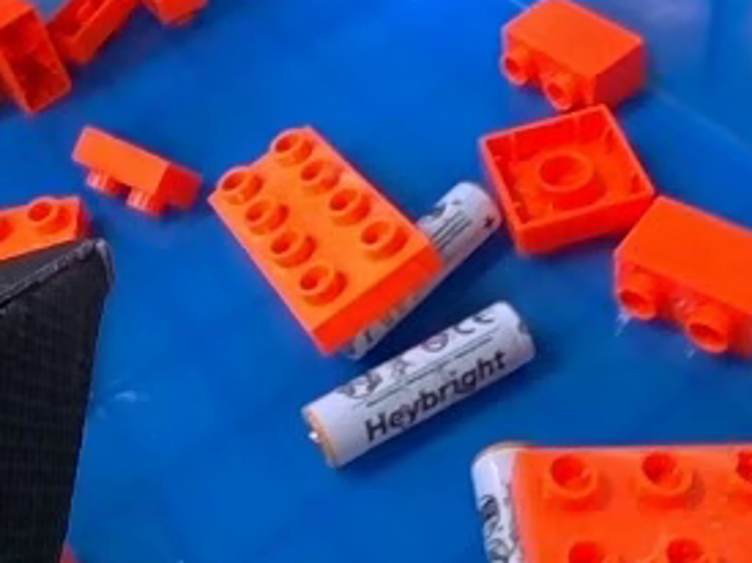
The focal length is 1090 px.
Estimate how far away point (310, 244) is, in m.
0.236
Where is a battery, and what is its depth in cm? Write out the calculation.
Location: (458, 362)
Edge pixels: (316, 439), (523, 327)
Span in the image = √((523 − 316)² + (439 − 327)²) = 235 px
Real span ≈ 4.6 cm
Distance = focal length × real span ÷ span in the image = 1090 × 4.6 ÷ 235 = 21.3 cm
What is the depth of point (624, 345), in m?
0.217
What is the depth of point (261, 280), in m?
0.249
